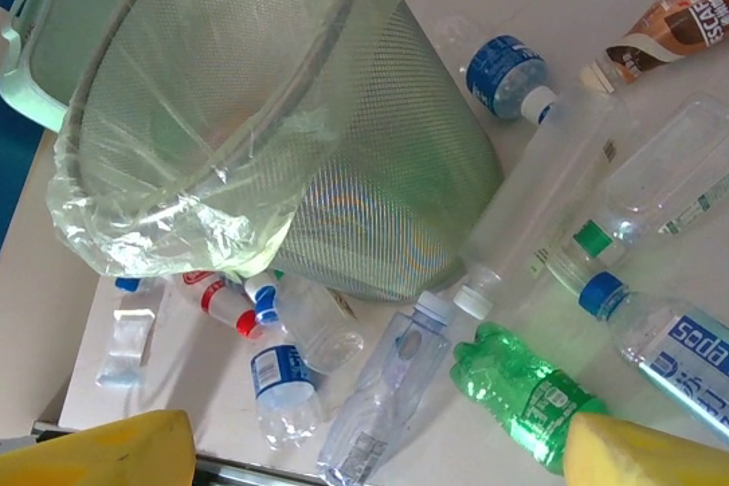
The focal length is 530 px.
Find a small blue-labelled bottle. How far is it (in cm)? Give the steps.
Location: (502, 73)
Opposite edges: (471, 92), (521, 42)
Apparent size = sqrt((521 - 471)^2 + (92 - 42)^2) = 71 px
Actual size ≈ 6.2 cm
Distance from the camera = focal length * actual size / apparent size = 530 * 6.2 / 71 = 46.3 cm
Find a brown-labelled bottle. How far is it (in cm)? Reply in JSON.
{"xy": [710, 0], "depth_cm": 39.2}
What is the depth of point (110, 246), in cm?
29.1
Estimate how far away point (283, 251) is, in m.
0.366
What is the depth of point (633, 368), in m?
0.348
